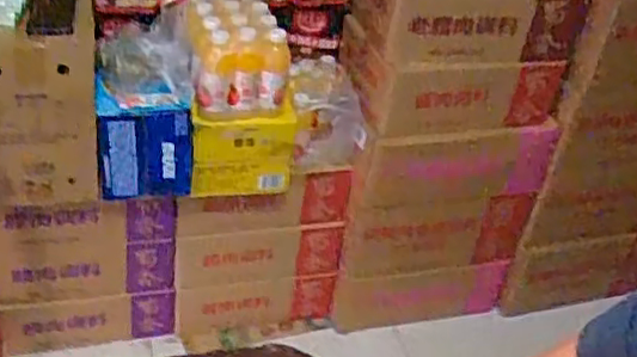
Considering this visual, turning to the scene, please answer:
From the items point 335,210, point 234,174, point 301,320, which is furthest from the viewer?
point 301,320

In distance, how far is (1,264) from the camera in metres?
1.415

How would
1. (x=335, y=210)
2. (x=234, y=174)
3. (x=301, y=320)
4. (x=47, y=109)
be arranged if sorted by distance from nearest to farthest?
(x=47, y=109)
(x=234, y=174)
(x=335, y=210)
(x=301, y=320)

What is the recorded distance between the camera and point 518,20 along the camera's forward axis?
145.6 cm

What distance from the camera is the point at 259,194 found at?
58.27 inches

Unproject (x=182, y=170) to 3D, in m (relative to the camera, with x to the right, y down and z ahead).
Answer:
(-0.252, -0.015, 1.384)

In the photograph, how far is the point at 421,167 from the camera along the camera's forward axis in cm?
154.7

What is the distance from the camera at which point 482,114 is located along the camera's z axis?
148.8 cm

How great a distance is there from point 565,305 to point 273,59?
3.334 feet

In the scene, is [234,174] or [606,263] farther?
[606,263]

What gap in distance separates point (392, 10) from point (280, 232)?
50.4cm

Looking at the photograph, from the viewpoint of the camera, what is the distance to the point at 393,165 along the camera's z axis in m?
1.526

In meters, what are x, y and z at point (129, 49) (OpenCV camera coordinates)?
(-0.326, -0.223, 1.280)

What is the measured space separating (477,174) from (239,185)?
1.614 feet

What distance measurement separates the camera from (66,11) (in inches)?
50.56

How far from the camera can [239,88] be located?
1.306m

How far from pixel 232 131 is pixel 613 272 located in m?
1.048

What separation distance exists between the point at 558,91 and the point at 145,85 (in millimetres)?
787

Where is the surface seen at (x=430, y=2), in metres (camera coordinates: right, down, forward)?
(0.205, -0.324, 1.413)

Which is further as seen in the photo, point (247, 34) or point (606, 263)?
point (606, 263)

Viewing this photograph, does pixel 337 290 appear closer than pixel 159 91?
No

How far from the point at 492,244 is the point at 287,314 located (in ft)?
1.600

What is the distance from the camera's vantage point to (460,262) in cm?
174.9
